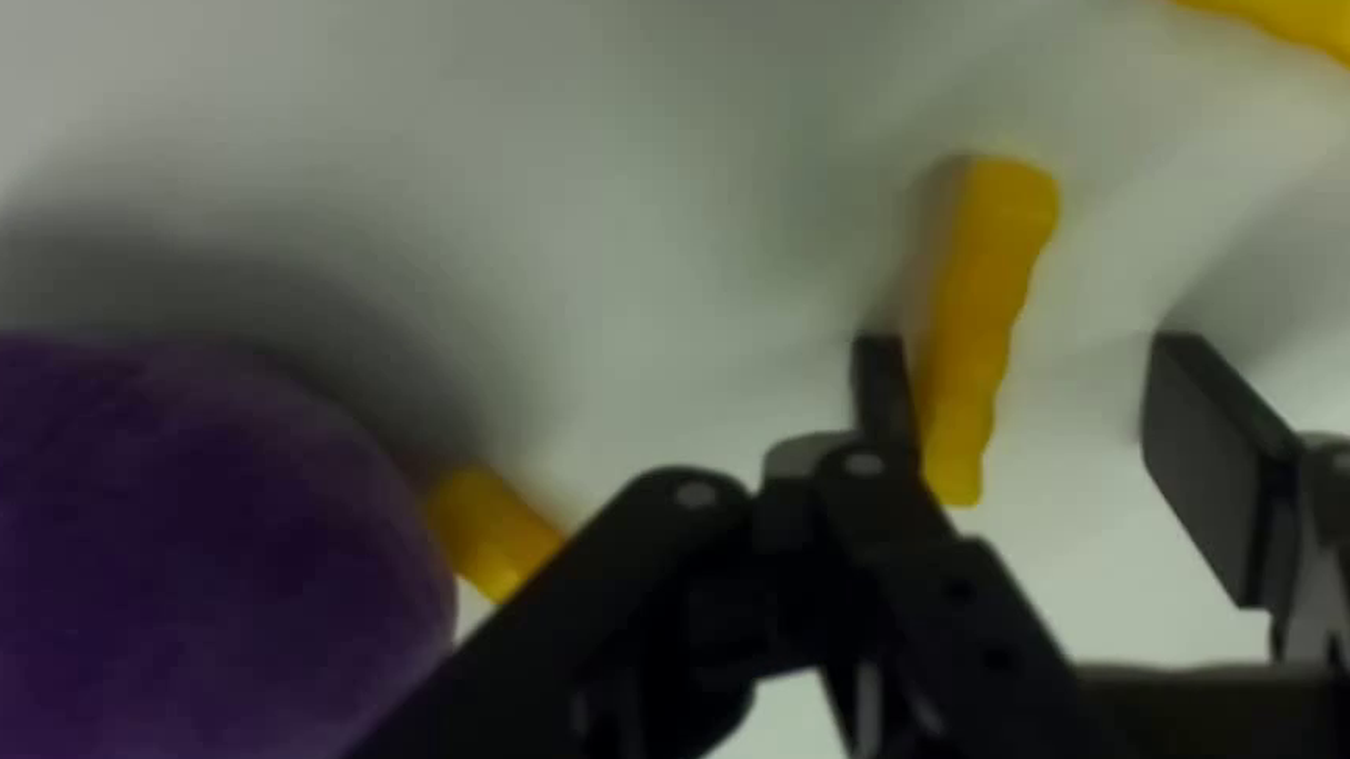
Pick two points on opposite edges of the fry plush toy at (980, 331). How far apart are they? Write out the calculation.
Actual span ~ 1.3 cm
Opposite edges: (926, 317), (1011, 340)
Span in pixels = sqrt((1011 - 926)**2 + (340 - 317)**2) = 88 px
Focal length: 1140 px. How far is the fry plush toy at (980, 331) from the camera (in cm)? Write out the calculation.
Depth = focal length * actual span / span in pixels = 1140 * 1.3 / 88 = 16.8 cm
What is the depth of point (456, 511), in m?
0.180
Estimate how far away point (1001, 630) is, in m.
0.092
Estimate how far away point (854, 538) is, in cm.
11.0
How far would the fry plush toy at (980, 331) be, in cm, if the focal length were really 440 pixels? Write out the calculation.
Depth = focal length * actual span / span in pixels = 440 * 1.3 / 88 = 6.5 cm
